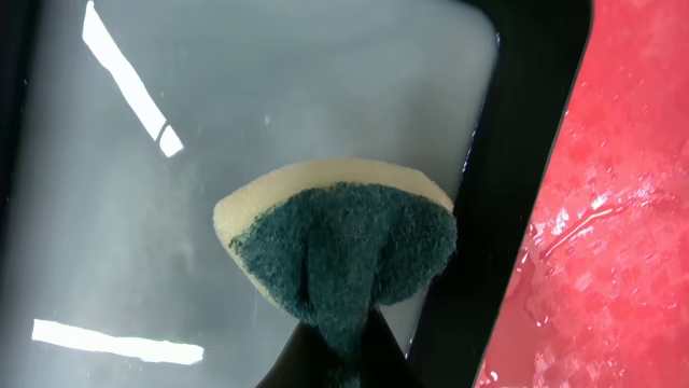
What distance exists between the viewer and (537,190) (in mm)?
118

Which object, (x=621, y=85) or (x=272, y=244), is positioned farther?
(x=621, y=85)

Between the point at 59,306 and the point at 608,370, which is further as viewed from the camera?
the point at 608,370

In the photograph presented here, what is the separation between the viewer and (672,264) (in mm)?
186

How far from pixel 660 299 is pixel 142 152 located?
265mm

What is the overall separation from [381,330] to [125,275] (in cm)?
11.6

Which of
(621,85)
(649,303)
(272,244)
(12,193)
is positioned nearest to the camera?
(272,244)

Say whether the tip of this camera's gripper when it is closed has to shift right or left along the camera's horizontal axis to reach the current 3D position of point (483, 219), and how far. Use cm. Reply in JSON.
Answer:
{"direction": "right", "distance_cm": 5.6}

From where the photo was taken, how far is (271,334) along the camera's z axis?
15.3 cm

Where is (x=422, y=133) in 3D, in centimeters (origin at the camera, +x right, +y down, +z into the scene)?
(3.3, -2.6, 15.0)

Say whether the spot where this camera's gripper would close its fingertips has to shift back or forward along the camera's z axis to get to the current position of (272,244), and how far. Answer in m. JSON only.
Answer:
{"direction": "back", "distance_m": 0.020}

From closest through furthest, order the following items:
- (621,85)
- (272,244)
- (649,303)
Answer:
(272,244), (621,85), (649,303)

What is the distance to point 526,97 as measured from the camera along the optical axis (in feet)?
0.437

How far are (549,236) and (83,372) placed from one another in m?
0.217

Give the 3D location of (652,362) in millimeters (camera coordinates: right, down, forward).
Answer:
(171, 94, 193)

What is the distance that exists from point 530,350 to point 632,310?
0.203ft

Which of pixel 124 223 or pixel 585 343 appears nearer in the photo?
pixel 124 223

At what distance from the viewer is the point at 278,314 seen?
0.500 feet

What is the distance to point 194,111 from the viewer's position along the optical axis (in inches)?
5.30

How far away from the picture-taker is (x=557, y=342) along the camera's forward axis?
18.0 centimetres

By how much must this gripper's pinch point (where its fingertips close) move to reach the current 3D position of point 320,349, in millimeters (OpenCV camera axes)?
(-4, -2, -24)

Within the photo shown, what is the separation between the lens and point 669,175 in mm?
178

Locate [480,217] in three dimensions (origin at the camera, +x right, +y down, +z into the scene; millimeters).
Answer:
(54, 9, 140)

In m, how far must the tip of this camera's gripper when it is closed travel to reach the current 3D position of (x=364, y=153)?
0.073

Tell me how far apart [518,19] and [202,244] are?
0.154 m

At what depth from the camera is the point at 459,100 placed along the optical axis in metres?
0.150

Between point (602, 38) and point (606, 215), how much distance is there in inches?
3.34
